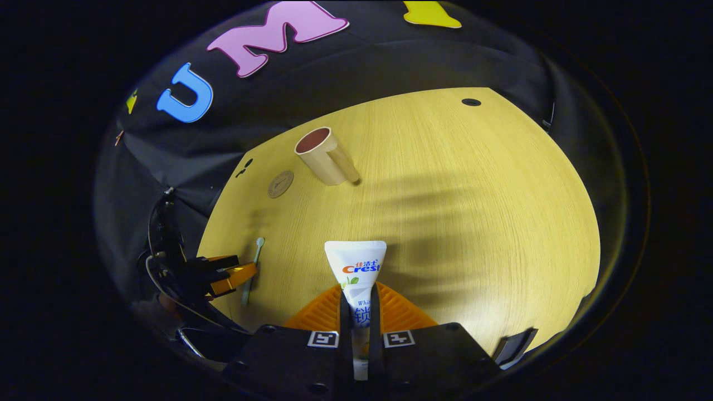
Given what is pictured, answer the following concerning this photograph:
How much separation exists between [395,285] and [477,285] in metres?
0.104

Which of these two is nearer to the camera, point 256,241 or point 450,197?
point 450,197

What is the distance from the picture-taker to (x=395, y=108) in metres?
0.419

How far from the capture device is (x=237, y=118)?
51.1 centimetres

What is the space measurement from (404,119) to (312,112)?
35.2 cm

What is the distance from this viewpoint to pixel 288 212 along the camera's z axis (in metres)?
0.369

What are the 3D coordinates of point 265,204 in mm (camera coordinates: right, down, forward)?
(-241, -6, 431)

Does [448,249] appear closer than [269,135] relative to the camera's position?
Yes

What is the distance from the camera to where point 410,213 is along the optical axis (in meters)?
0.252

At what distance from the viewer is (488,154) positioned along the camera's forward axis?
23.8cm

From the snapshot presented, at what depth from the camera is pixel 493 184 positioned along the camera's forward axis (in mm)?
211

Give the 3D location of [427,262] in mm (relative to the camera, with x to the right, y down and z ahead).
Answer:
(88, 79, 203)

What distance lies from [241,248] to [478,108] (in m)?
0.715

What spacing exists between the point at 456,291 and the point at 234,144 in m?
0.976

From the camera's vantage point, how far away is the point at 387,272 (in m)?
0.218

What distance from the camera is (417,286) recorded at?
0.191 metres

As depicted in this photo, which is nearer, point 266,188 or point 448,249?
point 448,249

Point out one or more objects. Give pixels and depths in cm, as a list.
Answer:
- white toothpaste tube [357, 266]: 11.8 cm
- cup [322, 157]: 28.8 cm
